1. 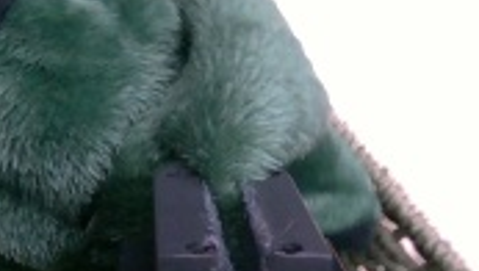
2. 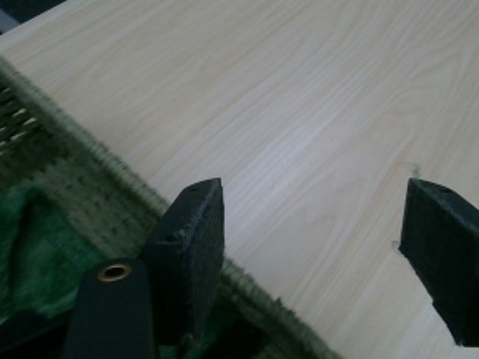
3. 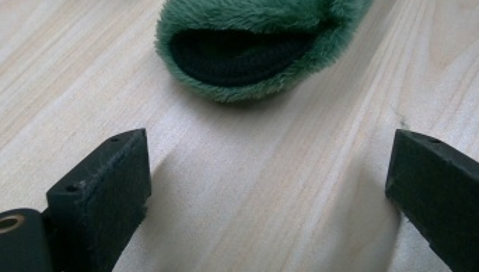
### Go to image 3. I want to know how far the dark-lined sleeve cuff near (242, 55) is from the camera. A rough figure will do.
4 inches from the camera.

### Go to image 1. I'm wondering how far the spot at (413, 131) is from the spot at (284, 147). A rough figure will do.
Around 10 inches, point to point.

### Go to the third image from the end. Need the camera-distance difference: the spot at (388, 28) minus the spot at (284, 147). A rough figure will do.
Around 11 inches deeper.

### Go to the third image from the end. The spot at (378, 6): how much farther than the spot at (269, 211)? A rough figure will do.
About 12 inches further away.

